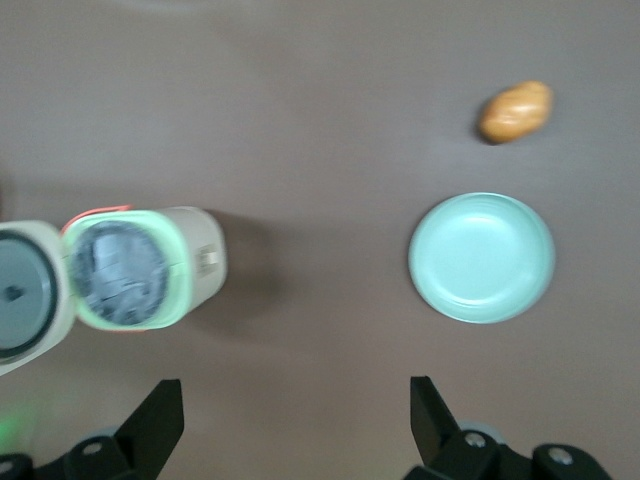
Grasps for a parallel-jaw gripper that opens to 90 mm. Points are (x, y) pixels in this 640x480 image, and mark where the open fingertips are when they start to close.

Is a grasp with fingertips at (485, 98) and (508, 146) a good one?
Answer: Yes

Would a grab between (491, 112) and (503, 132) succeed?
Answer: No

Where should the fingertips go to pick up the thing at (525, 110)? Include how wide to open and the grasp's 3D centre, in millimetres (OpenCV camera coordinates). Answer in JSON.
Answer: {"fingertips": [[500, 86], [524, 143]], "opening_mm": 86, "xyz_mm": [265, -177, 539]}

